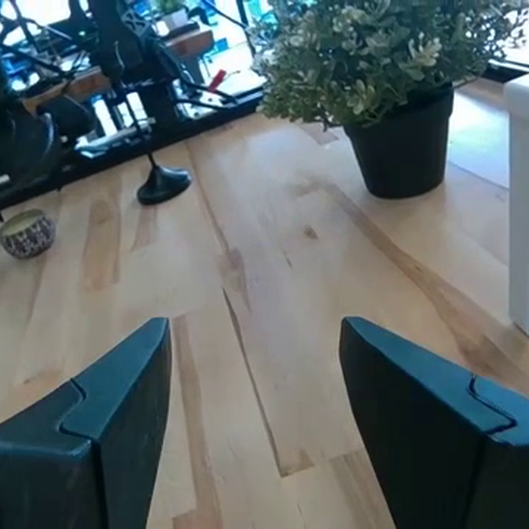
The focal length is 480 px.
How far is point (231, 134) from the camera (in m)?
0.672
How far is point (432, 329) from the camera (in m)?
0.279
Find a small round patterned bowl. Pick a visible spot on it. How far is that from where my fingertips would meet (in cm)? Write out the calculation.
Where the fingertips would meet: pixel (266, 344), depth ≈ 10.9 cm
Small round patterned bowl: pixel (25, 232), depth ≈ 53.1 cm
Forward = object depth - fingertip depth = 53.1 - 10.9 = 42.2 cm
Right of the fingertips ≈ -22.7 cm
Down from the fingertips ≈ -5.2 cm
Straight-line distance = √(forward² + right² + down²) = √(42.2² + (-22.7)² + (-5.2)²) = 48.2 cm
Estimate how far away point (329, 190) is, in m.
0.453
